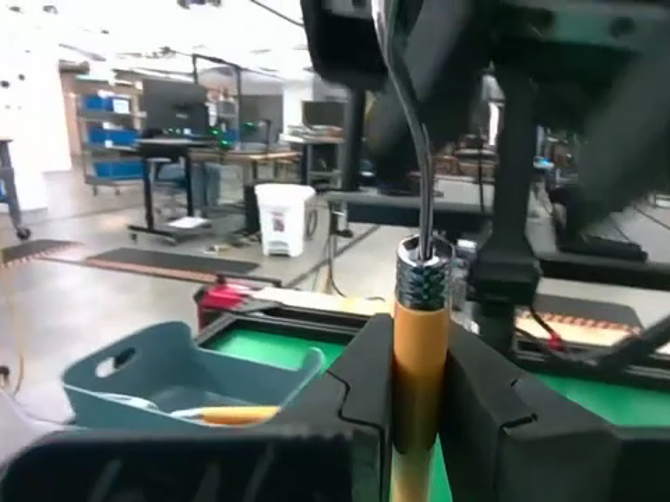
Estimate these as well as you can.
Operator: Can you tell if point <112, 109> is more than 2.5 m away from the camera? Answer yes or no.
Robot: Yes
Operator: Distance of the orange-handled spoon near <419, 366> from the lens in meters? Just the number.
Robot: 0.08
Operator: Now determine: point <204, 240> or point <582, 254>, which is farther from the camera?
Robot: point <204, 240>
Operator: Along the viewing direction, how far away is point <253, 269> in meters? Just the number.
Robot: 3.63
